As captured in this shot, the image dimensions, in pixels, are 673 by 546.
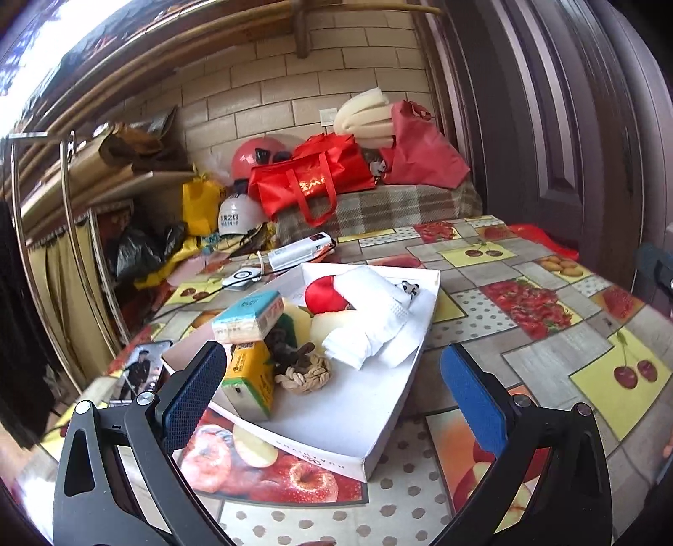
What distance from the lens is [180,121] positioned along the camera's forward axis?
960 mm

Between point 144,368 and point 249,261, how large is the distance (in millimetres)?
451

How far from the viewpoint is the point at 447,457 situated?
141mm

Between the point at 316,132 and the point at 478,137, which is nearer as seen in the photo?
the point at 478,137

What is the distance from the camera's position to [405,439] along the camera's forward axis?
0.167 meters

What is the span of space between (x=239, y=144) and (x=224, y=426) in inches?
46.39

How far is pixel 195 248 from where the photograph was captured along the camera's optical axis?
34.98 inches

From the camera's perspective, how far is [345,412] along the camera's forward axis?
0.201 meters

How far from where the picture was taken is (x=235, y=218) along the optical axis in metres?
0.915

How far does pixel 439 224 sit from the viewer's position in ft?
2.225

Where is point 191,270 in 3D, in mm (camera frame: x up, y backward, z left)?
(16, -880, 537)

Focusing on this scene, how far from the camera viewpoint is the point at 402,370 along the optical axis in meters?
0.239

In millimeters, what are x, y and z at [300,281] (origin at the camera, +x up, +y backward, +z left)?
(-11, -464, 57)

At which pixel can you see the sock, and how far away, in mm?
(370, 332), 233 mm

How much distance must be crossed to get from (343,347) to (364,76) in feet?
4.080

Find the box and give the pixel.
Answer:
(391, 424)

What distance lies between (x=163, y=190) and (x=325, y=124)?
83.9 cm

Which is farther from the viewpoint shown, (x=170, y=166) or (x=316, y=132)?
(x=316, y=132)

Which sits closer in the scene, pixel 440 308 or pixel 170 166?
pixel 440 308
